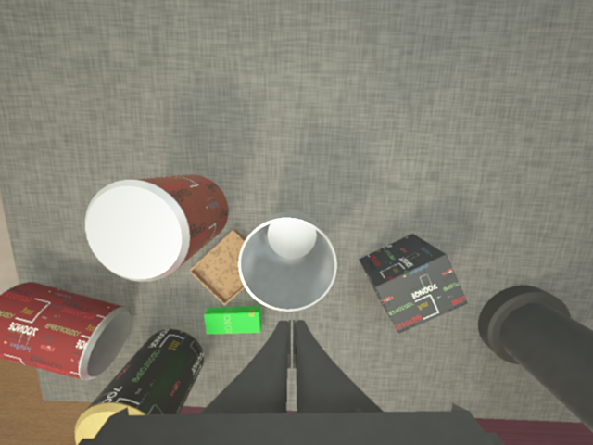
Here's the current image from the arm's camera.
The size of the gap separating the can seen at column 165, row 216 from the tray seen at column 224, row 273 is 0.7 centimeters.
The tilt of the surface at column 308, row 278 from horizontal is 84 deg.
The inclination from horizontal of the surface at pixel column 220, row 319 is 1 deg.
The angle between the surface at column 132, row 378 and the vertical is 0 deg.
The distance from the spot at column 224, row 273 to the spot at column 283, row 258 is 7.2 centimeters.
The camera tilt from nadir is 12 deg.
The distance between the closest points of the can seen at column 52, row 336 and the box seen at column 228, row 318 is 8.6 centimeters.
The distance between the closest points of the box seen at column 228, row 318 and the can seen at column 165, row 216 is 8.1 centimeters.
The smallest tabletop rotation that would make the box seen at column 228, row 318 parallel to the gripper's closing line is 3 deg.
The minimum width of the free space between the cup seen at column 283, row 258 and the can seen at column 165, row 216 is 3.5 centimeters.
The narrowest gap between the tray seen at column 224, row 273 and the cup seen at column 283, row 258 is 1.4 centimeters.
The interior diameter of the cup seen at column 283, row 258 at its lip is 7.1 centimeters.
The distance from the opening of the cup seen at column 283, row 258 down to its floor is 9.0 centimeters.
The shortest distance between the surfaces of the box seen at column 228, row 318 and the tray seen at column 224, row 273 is 0.7 centimeters.
